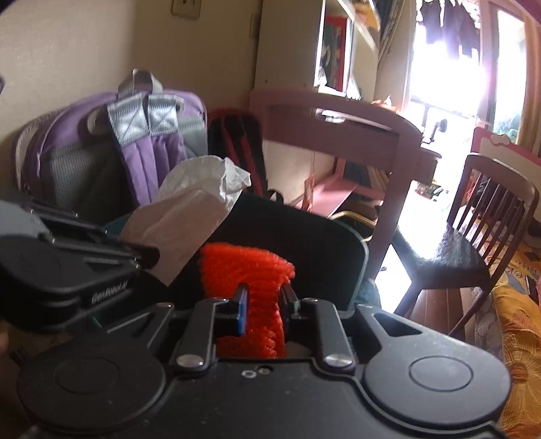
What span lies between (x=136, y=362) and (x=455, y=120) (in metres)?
3.30

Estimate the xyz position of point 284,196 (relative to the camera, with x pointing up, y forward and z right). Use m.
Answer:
(0.157, 1.144, 0.098)

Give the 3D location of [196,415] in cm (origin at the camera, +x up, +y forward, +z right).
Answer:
(-3.7, 3.9, -1.4)

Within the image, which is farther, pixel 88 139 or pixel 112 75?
pixel 112 75

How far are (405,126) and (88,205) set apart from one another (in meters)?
0.62

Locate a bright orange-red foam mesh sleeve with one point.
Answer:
(247, 270)

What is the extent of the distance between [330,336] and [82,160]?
0.26 m

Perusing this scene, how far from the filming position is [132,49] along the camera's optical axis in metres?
0.34

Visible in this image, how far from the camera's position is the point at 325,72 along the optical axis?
0.67 meters

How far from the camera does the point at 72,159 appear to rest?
191 millimetres

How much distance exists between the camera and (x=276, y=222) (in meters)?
0.28

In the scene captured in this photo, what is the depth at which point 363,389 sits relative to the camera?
0.154ft

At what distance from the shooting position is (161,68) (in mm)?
415

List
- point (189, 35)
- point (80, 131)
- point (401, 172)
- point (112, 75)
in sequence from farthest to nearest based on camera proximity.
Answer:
point (401, 172)
point (189, 35)
point (112, 75)
point (80, 131)

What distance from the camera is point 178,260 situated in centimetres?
20.0

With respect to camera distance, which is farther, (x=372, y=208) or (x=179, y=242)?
(x=372, y=208)

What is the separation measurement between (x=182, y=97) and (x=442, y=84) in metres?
2.69

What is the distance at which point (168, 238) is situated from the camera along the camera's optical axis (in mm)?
194
